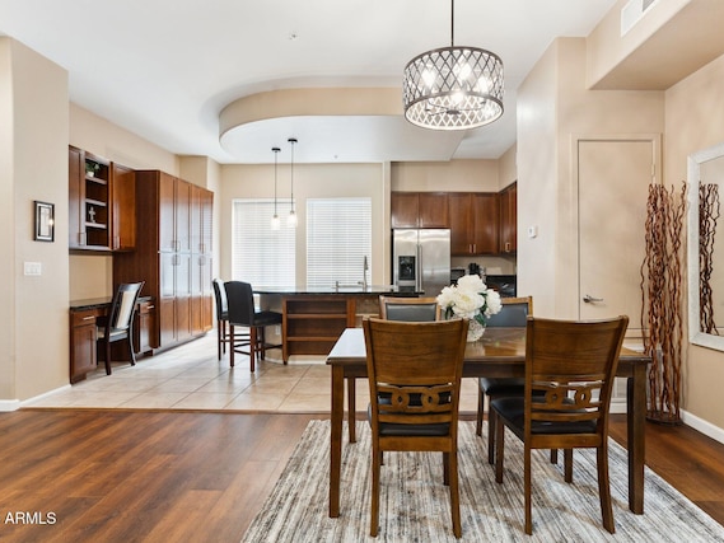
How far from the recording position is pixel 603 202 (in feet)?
11.0

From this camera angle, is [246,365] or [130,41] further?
[246,365]

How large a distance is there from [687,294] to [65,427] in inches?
181

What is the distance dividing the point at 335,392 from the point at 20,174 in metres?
3.32

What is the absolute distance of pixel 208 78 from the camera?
429 centimetres

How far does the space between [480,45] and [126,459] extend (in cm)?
396

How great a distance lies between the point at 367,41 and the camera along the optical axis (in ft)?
11.7

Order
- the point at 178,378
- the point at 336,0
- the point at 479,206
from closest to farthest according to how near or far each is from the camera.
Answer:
the point at 336,0 → the point at 178,378 → the point at 479,206

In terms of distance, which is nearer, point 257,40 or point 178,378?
point 257,40

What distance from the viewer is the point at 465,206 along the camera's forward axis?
716cm

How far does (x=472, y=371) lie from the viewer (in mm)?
1971

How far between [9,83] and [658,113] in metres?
5.08

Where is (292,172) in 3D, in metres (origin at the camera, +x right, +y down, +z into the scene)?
(-1.19, -1.70, 7.48)

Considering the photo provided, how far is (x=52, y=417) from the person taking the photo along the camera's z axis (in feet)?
11.1

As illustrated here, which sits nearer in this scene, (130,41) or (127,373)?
(130,41)

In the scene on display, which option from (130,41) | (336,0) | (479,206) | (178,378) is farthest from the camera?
(479,206)

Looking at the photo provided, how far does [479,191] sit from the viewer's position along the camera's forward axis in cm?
722

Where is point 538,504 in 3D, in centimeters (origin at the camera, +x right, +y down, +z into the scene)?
(86, 113, 209)

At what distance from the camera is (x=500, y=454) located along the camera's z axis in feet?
7.39

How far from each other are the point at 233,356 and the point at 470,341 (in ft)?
11.2

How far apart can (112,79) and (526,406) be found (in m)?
4.69

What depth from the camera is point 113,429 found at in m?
3.13

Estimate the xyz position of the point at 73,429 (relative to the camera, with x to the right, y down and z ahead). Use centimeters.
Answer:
(-205, 112, 313)
